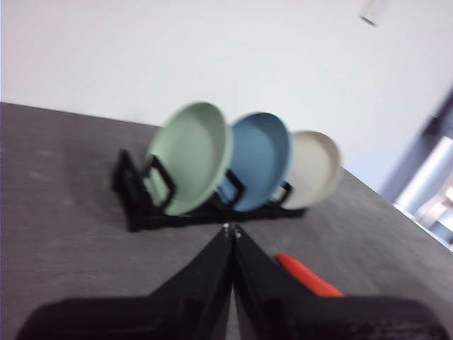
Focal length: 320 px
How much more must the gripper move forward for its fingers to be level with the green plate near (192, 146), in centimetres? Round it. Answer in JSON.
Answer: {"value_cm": 42}
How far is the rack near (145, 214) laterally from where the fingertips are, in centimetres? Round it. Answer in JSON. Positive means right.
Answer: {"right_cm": -13}
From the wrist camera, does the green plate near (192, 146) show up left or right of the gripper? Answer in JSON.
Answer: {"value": "left"}
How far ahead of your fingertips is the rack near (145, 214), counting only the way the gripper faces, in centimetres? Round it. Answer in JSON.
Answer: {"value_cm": 32}
